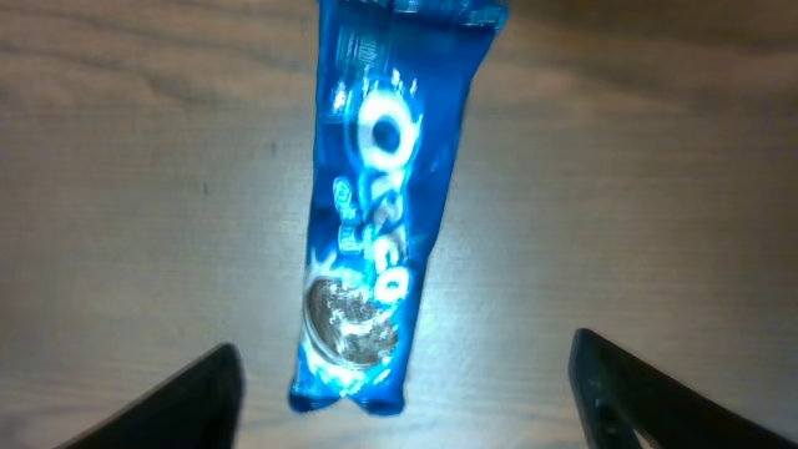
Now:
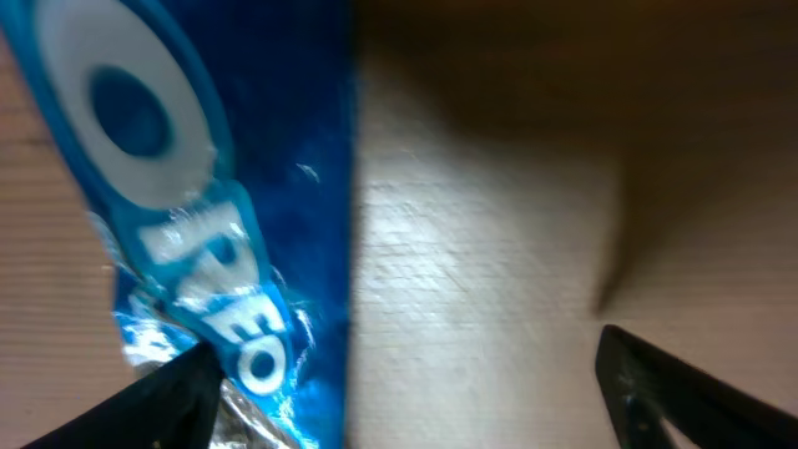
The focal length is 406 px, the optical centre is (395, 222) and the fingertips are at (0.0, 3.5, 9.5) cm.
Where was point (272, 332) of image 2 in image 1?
[402, 264]
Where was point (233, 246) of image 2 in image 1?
[395, 195]
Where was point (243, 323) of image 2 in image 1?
[391, 252]
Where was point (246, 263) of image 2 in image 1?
[399, 206]
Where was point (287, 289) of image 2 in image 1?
[416, 227]
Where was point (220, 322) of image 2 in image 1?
[379, 243]
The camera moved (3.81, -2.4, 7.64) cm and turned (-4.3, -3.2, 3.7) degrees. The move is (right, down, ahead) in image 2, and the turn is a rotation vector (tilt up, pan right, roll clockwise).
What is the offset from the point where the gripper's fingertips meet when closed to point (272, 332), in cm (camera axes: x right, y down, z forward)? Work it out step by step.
In image 1: (402, 264)
Lens distortion: small
Without the rotation = (402, 264) rotated by (4.3, 3.2, -3.7) degrees = (426, 232)
Parallax in x = 426 - 272 = 154 px
Pixels from centre = 426 - 395 = 31 px
Depth = (focal length * move right - pixels from centre * move ahead) / parallax = (406 * 3.81 - 31 * 7.64) / 154 = (1546.86 - 236.84) / 154 = 1310.02 / 154 = 8.5 cm
Right of the camera = (x - centre x) * depth / focal length = (272 - 395) * 8.5 / 406 = -2.6 cm
Down from the camera = (y - centre y) * depth / focal length = (332 - 222) * 8.5 / 406 = 2.3 cm
From the fingertips = (right, down, depth) - fingertips = (-2.6, 2.3, 8.5) - (0.0, 3.5, 9.5) = (-2.6, -1.2, -1.0) cm
Between the fingers? maybe
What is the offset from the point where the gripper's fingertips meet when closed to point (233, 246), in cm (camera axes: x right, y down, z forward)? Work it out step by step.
In image 1: (395, 195)
Lens distortion: small
Without the rotation = (395, 195) rotated by (4.3, 3.2, -3.7) degrees = (415, 163)
Parallax in x = 415 - 233 = 182 px
Pixels from centre = 415 - 395 = 20 px
Depth = (focal length * move right - pixels from centre * move ahead) / parallax = (406 * 3.81 - 20 * 7.64) / 182 = (1546.86 - 152.8) / 182 = 1394.06 / 182 = 7.7 cm
Right of the camera = (x - centre x) * depth / focal length = (233 - 395) * 7.7 / 406 = -3.1 cm
Down from the camera = (y - centre y) * depth / focal length = (246 - 222) * 7.7 / 406 = 0.5 cm
From the fingertips = (right, down, depth) - fingertips = (-3.1, 0.5, 7.7) - (0.0, 3.5, 9.5) = (-3.1, -3.0, -1.8) cm
Between the fingers? no
